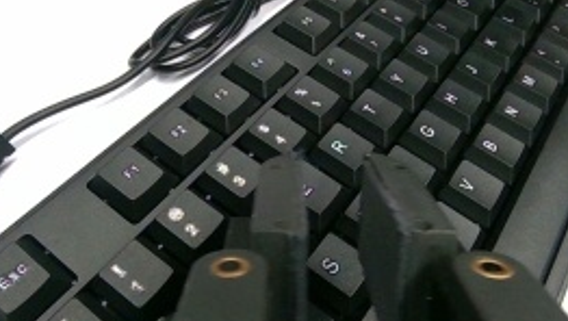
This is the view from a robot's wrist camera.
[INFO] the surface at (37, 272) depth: 4.4 inches.
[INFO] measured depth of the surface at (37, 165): 6.1 inches.
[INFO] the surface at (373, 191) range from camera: 3.6 inches.
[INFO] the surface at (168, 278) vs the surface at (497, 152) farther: The surface at (497, 152).
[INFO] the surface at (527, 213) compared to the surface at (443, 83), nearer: The surface at (527, 213).
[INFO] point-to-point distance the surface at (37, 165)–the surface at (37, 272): 2.1 inches.
